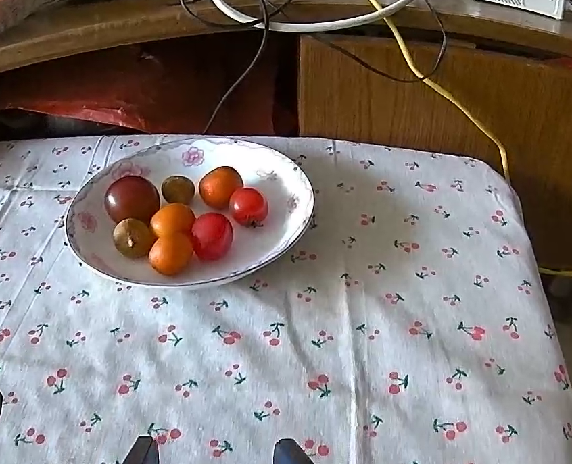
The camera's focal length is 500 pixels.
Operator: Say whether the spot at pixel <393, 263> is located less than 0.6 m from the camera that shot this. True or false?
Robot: true
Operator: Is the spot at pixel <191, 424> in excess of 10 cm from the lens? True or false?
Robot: true
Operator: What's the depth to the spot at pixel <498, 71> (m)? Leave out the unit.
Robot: 0.42
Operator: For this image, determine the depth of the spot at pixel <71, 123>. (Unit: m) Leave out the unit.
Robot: 0.50
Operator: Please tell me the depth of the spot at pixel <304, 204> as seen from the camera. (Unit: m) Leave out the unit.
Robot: 0.36
